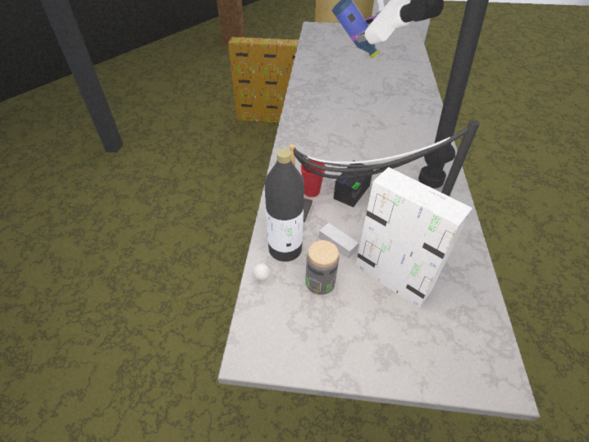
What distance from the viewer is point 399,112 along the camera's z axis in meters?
1.452

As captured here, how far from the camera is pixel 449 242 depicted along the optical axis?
2.332ft

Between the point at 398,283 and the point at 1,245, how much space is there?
6.758ft

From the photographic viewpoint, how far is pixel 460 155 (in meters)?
0.811

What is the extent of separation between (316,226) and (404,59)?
1.140 metres

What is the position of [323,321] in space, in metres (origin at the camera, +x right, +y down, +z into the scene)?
(0.066, 0.225, 0.861)

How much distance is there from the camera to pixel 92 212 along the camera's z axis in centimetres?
212.1

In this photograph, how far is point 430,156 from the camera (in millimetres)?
1104

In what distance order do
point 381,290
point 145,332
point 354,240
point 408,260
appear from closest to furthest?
1. point 408,260
2. point 381,290
3. point 354,240
4. point 145,332

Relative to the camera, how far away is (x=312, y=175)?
1056 millimetres

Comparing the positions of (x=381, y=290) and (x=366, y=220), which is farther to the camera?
(x=381, y=290)

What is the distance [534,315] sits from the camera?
1.717m

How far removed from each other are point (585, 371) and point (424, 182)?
112.6cm

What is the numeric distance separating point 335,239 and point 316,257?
0.549ft

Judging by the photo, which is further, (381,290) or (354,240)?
(354,240)

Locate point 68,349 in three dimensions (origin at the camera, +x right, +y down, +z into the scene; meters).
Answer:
(-0.942, 0.538, 1.586)

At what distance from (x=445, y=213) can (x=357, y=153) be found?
0.624m

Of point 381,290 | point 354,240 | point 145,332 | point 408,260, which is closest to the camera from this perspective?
point 408,260

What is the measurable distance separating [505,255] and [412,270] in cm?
138.5

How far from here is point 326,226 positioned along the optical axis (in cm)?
101.2

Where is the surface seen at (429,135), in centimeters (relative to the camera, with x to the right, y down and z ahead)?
(48.0, -30.3, 135.1)

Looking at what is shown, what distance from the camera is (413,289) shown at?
0.860 meters
